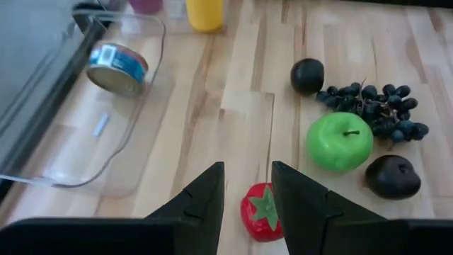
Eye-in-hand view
Suppose the picture is reflected across a vertical line. Would the green apple then sit to the left or right of the red tomato near (258, 212)?

left

Turn the picture a full 360 degrees. Is the green apple now to the left or right of the yellow bottle near (205, 11)?

right

In a coordinate system for this image where y increases upward, would the red tomato near (258, 212) get a higher y value than the green apple?

no

Is the statement 'the yellow bottle near (205, 11) is to the left of the gripper, as the camera sees it' true or false?

true

